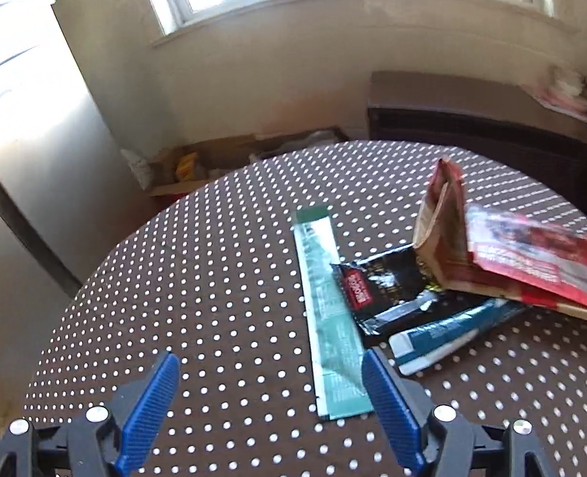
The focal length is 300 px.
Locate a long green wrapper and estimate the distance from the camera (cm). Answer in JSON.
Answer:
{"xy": [327, 312], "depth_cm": 16.9}

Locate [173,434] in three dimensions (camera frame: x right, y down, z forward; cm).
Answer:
(-6.5, 10.6, 12.5)

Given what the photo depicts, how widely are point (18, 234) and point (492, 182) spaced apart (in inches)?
39.58

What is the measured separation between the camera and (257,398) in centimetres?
13.7

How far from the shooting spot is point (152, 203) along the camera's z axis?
1.119 m

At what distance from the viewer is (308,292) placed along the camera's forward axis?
0.182 m

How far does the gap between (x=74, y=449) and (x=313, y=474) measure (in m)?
0.104

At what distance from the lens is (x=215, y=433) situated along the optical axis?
12.4 centimetres

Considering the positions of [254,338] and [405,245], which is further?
[405,245]

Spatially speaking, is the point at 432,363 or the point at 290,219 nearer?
the point at 432,363

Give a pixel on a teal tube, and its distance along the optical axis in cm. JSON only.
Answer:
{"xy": [449, 335], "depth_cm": 13.5}

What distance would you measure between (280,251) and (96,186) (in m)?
0.925

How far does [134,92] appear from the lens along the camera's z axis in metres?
1.140

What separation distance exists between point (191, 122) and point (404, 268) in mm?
1315

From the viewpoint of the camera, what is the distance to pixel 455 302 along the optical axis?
148mm

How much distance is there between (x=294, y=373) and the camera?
0.472 ft

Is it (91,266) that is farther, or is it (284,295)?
(91,266)

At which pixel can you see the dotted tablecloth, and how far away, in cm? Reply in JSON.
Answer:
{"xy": [218, 292], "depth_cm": 19.7}

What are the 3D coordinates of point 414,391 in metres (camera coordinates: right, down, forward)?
(0.039, 0.047, 0.079)

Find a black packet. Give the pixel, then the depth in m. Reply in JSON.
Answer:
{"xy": [386, 287], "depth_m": 0.164}

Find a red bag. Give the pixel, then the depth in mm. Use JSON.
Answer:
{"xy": [520, 263], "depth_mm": 145}

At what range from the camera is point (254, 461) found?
0.112 metres
